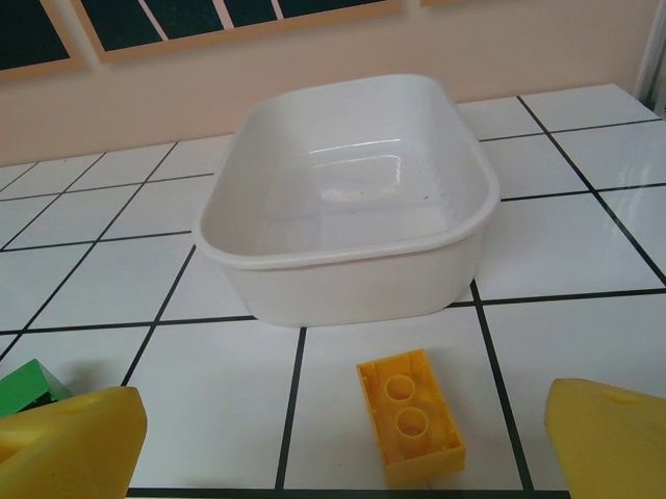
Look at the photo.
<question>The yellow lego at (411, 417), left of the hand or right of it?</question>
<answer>Right</answer>
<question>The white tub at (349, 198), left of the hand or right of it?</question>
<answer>Right</answer>
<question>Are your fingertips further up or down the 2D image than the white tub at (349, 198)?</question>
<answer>Down</answer>
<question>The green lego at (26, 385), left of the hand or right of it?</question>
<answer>Left</answer>
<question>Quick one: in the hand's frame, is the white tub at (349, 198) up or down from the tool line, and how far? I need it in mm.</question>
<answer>38 millimetres down</answer>
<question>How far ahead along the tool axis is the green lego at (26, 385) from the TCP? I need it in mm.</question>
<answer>Approximately 81 millimetres</answer>
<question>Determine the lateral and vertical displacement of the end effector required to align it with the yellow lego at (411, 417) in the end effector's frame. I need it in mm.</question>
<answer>30 millimetres to the right / 62 millimetres down</answer>
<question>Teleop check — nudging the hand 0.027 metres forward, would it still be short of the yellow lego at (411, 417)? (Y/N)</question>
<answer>Y</answer>
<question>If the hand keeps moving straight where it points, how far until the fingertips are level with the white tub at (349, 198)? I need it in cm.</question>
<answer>Approximately 25.7 centimetres</answer>
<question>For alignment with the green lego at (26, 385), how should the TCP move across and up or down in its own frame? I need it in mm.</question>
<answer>152 millimetres to the left / 74 millimetres down</answer>
